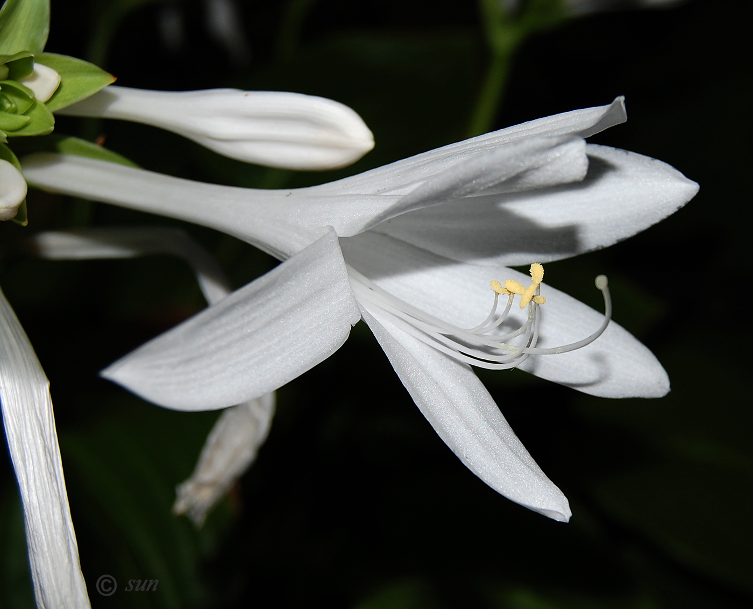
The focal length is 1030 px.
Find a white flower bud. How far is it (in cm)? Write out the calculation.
Position in the image: (246, 124)
Endpoints: (60, 111), (372, 142)
Size in the image = sqrt((372 - 60)^2 + (142 - 111)^2) = 314 px
True size ≈ 5.2 cm
Depth = focal length * true size / size in the image = 1030 * 5.2 / 314 = 17.1 cm
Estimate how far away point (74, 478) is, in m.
0.23
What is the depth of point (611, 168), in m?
0.18
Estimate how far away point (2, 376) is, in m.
0.16
